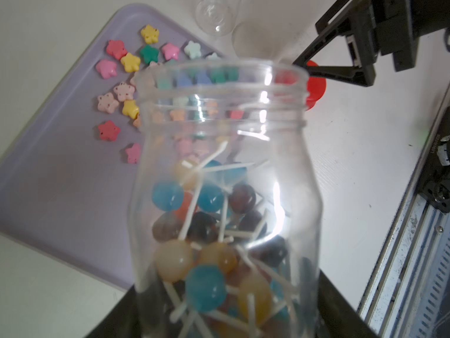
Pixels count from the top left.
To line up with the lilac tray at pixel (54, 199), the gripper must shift left.
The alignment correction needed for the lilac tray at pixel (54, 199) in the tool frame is 20.6 centimetres to the left and 5.0 centimetres down.
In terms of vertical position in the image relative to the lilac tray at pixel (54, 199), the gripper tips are further down.
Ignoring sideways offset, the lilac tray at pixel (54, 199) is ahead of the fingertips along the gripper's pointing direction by 12.0 centimetres.
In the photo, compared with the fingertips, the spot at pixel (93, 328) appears lower.
